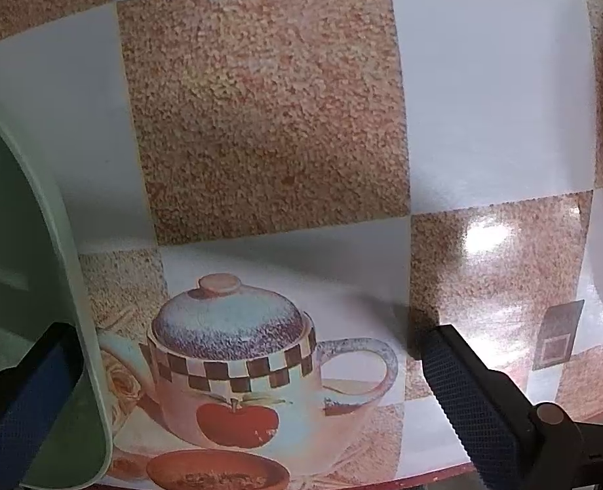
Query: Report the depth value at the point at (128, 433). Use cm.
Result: 12.6
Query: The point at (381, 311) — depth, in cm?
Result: 10.9
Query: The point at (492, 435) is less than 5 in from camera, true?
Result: yes
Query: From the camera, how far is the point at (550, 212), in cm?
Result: 10.0
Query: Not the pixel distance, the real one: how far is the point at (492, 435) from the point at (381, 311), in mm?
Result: 47
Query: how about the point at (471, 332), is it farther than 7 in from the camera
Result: no
